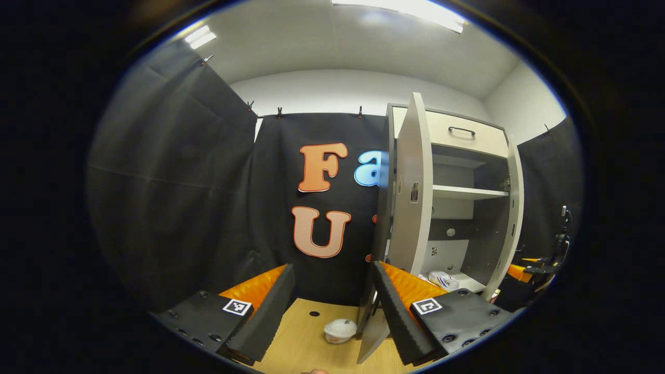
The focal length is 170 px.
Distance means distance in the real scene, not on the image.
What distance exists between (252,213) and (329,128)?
743 mm

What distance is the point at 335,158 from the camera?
0.917 meters

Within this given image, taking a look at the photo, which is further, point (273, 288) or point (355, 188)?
point (355, 188)

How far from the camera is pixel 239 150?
2.592ft

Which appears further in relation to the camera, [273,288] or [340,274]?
[340,274]

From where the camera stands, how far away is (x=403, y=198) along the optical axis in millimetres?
353

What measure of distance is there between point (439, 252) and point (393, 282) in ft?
2.507

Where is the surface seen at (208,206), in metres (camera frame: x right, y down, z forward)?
(-0.520, 0.097, 0.561)

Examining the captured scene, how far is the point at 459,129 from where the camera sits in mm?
438

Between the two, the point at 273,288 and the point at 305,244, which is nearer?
the point at 273,288

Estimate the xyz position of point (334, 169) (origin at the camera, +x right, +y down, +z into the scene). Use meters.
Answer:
(0.017, -0.111, 0.909)

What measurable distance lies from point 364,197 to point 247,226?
2.206 ft

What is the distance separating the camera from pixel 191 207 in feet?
1.519

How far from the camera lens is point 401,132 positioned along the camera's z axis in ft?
1.378

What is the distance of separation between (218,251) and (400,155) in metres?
0.837

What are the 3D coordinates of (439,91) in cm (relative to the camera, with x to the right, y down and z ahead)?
(128.0, -128.9, 133.6)

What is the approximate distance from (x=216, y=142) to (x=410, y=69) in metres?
2.058

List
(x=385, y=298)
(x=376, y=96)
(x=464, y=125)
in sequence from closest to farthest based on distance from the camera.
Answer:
(x=385, y=298)
(x=464, y=125)
(x=376, y=96)

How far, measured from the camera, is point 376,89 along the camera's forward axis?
4.710 ft

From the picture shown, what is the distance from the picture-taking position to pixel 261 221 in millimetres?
861

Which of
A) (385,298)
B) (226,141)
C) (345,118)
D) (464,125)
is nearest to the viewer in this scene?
(385,298)

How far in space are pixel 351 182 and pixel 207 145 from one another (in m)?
0.742

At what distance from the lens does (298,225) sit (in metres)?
0.885
